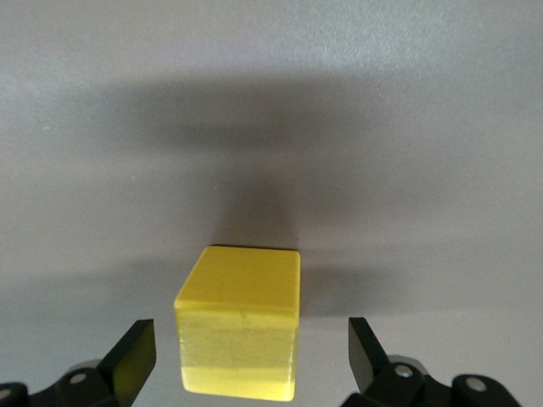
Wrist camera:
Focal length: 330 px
What distance lies between the block near column 241, row 334 and the tips of the gripper? Report lengths in millimeters. Number only.
=> 31
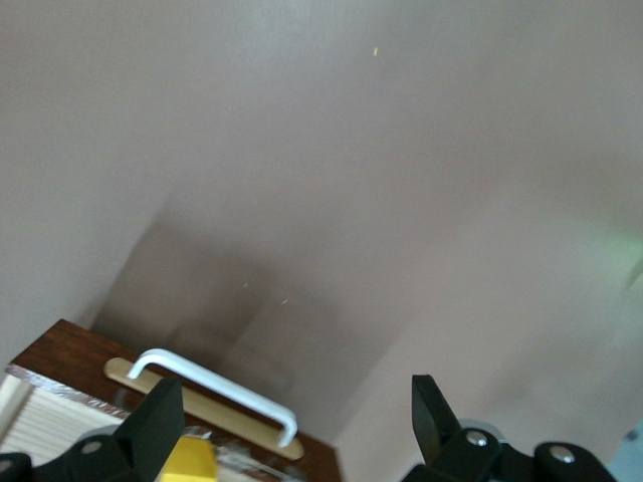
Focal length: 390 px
What distance lies between the handle near column 217, row 382 and the tips of the gripper? Report lengths in millimeters. Number only.
=> 223
